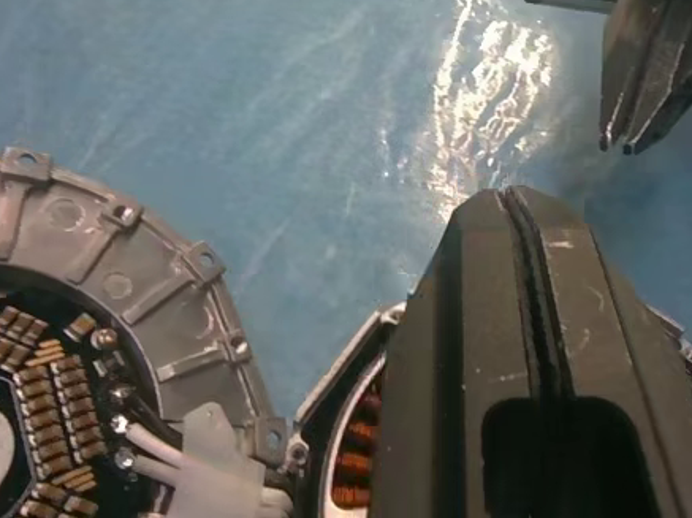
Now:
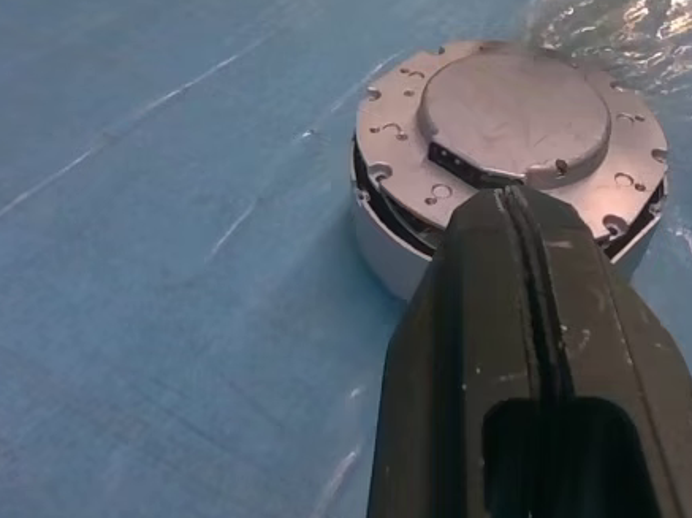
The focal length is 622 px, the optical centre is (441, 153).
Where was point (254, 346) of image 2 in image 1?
out of view
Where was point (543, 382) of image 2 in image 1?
on the gripper
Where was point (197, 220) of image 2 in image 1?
out of view
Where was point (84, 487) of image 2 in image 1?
out of view
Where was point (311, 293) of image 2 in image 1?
out of view
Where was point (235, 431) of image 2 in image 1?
out of view
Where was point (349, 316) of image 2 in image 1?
out of view
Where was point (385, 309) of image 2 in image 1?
out of view
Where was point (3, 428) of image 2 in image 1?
out of view
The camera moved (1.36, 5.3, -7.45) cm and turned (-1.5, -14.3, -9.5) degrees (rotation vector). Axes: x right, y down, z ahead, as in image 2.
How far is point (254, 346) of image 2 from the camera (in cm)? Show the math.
Match in image 1: out of view, so can't triangulate
Depth ≈ 17.3 cm
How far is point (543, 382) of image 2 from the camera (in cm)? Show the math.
Match in image 1: it moves with the camera, so can't triangulate
Depth ≈ 6.1 cm
